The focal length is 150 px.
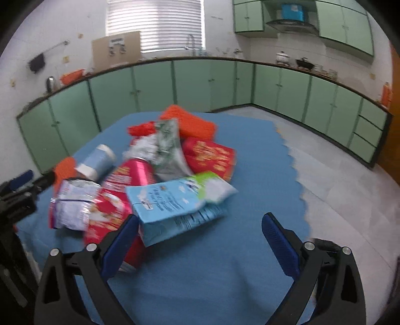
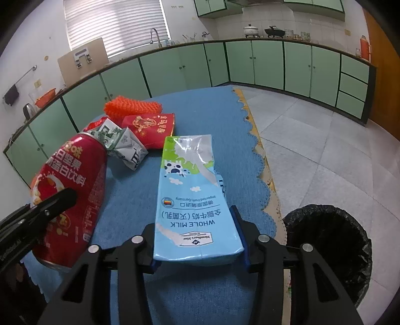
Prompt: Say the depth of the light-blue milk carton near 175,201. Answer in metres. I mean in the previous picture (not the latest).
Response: 0.138 m.

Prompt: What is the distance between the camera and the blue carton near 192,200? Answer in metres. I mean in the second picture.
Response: 0.102 m.

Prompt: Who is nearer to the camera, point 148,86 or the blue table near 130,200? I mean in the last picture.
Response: The blue table near 130,200.

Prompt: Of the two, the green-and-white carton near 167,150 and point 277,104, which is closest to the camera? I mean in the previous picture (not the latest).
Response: The green-and-white carton near 167,150.

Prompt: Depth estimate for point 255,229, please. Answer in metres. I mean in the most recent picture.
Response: 0.085 m.

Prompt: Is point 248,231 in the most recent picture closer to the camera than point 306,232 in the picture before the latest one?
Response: Yes.

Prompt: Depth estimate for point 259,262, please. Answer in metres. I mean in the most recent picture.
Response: 0.062 m.

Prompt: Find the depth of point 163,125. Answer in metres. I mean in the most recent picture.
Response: 0.213 m.

